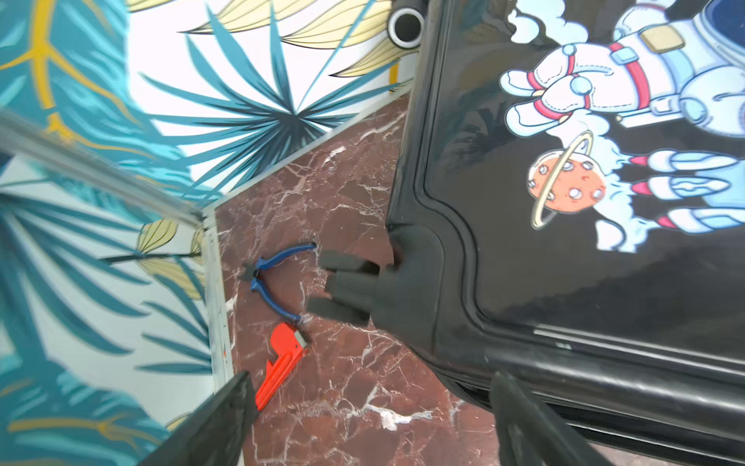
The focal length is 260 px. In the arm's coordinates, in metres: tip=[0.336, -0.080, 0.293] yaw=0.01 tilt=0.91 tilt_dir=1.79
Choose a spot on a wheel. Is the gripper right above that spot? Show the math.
Wheel: pixel (354, 282)
Going straight down, the gripper lands at: (398, 369)
Offset right in the picture ~ -0.031 m
Offset up in the picture ~ 0.051 m
Picture right, in the arm's axes = (cos(yaw), sin(yaw)) = (cos(0.01), sin(0.01)) = (1.000, 0.010)
Picture up, in the arm's axes = (-sin(yaw), cos(yaw)) = (-0.010, 1.000)
Move = offset right * picture right + offset up * picture up = -0.031 * (1.000, 0.010) + 0.051 * (-0.010, 1.000) = (-0.032, 0.051) m
New position = tip + move = (0.336, -0.080) + (-0.032, 0.051) = (0.304, -0.029) m
Length of the move = sqrt((-0.032)**2 + 0.051**2) = 0.060 m
Lined up (within 0.02 m)? 0.060 >= 0.02, so no
